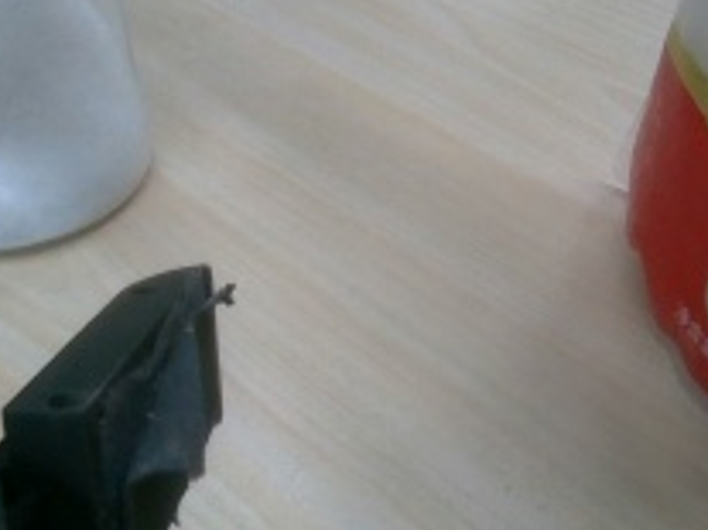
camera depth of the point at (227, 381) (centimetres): 18.7
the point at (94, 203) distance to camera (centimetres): 21.3
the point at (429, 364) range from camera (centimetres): 19.0
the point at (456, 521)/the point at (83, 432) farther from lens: point at (456, 521)
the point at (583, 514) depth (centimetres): 16.3
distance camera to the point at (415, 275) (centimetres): 21.0
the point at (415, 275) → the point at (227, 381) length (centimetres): 6.0
